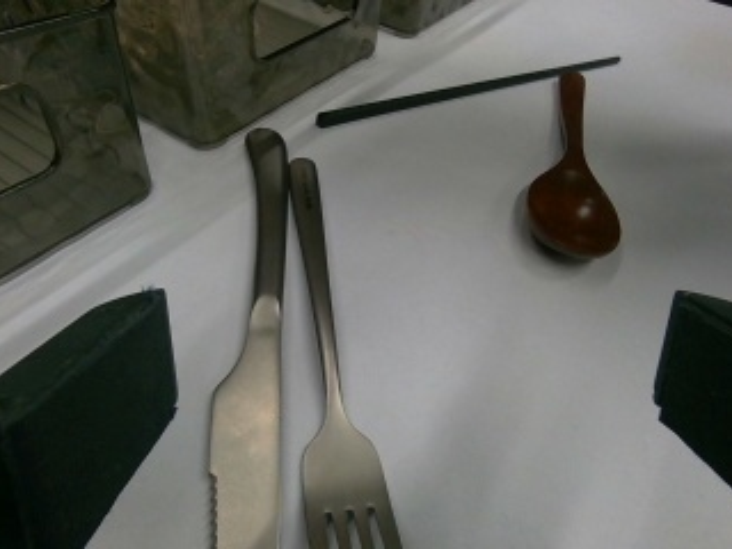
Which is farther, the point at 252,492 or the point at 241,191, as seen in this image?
the point at 241,191

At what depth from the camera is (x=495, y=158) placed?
25.8 centimetres

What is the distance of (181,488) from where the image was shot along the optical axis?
0.456 feet

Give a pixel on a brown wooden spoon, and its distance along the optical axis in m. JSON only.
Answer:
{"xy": [570, 207], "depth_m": 0.211}

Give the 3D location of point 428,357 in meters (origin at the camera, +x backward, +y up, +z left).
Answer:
(-0.176, -0.030, -0.022)

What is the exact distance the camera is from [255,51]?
228 millimetres

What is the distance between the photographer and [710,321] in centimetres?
7.2

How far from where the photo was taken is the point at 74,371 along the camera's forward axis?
0.062 metres

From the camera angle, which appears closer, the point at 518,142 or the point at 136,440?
the point at 136,440

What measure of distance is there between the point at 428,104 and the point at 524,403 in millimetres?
186

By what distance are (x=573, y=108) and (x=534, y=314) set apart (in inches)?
5.89

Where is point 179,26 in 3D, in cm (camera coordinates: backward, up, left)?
(-19.5, 9.8, 7.3)

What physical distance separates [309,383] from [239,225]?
0.258 ft

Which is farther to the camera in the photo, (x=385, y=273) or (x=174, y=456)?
(x=385, y=273)

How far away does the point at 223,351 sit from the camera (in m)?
0.169

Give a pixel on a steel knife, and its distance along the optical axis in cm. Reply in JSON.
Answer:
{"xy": [257, 376], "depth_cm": 16.2}

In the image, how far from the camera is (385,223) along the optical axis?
0.218 meters

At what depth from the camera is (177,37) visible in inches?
7.81

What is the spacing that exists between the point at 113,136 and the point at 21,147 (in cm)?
6.9
